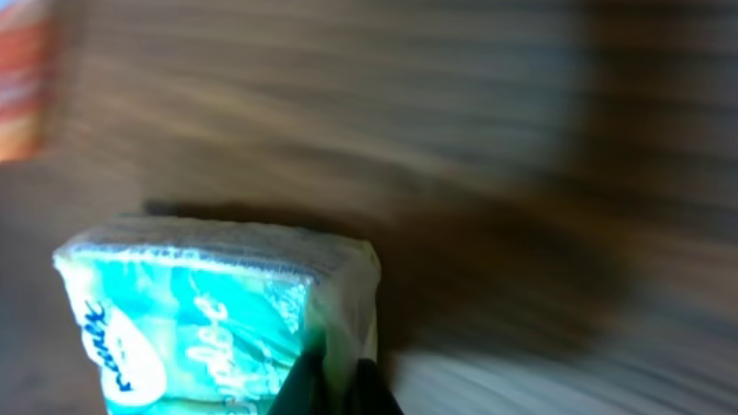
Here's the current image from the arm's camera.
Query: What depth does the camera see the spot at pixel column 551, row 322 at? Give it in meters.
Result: 0.083 meters
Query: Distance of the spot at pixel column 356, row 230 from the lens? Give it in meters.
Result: 0.095 meters
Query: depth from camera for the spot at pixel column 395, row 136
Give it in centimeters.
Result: 8.4 centimeters
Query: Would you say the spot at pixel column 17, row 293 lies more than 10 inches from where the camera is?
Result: No
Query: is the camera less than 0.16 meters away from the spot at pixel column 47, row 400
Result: No
